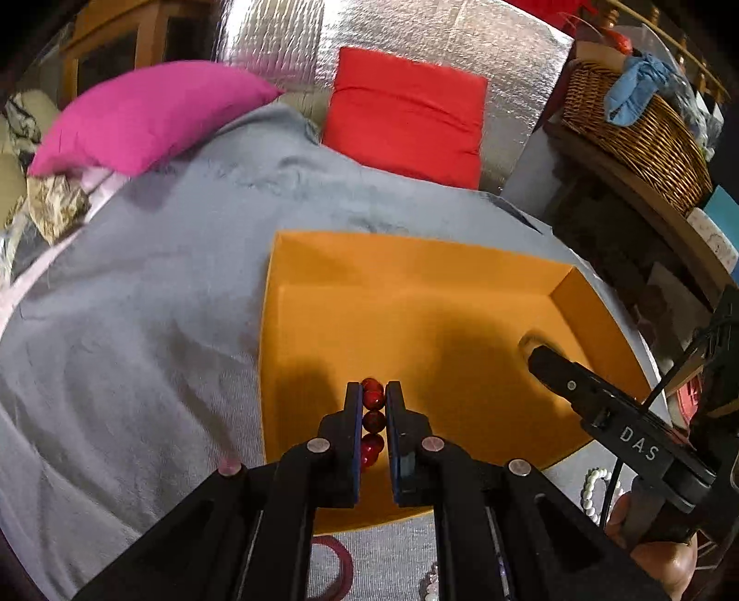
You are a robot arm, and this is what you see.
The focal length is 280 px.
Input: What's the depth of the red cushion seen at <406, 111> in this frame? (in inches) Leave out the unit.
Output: 21
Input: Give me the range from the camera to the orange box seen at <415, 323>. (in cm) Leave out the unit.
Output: 25
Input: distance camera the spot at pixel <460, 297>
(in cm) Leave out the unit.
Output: 28
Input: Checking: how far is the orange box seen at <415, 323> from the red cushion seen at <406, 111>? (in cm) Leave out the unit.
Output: 57
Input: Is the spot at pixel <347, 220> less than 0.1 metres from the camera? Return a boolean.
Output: False
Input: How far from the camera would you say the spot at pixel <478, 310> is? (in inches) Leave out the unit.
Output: 11
